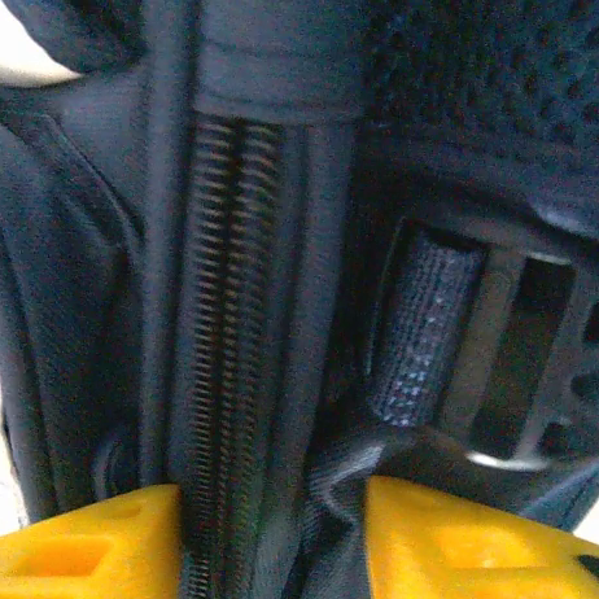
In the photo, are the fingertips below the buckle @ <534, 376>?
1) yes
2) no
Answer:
1)
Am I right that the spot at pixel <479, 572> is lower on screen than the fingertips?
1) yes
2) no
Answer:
1)
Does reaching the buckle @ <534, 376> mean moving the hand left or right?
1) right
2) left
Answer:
1)
